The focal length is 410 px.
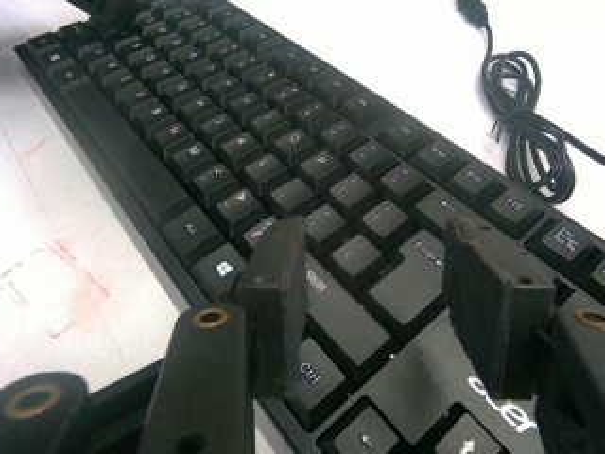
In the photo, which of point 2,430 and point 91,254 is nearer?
point 2,430

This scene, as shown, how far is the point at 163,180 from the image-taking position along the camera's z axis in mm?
178

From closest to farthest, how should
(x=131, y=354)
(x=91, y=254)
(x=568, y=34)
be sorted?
1. (x=131, y=354)
2. (x=91, y=254)
3. (x=568, y=34)

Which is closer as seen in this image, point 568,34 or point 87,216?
point 87,216

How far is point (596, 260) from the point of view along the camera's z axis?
0.436 ft

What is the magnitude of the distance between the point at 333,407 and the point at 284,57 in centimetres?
17.9

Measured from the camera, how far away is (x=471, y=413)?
0.370ft

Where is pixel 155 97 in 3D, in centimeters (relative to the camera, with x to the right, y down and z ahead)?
(-7.3, -6.5, 21.3)

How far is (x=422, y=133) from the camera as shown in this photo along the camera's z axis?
17.7 centimetres

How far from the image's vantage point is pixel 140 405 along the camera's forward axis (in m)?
0.07

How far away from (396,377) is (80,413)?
0.09m

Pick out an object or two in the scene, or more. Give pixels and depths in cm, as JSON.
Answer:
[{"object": "keyboard", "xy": [225, 123], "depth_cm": 19.5}]

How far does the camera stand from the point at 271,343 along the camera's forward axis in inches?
2.95

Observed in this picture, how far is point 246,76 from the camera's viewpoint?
0.22 m

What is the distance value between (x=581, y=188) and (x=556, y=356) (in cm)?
15.5

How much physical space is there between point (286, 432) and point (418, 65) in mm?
223

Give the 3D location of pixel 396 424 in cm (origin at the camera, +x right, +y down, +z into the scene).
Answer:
(2.6, 5.5, 11.3)

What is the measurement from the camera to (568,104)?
0.22 meters
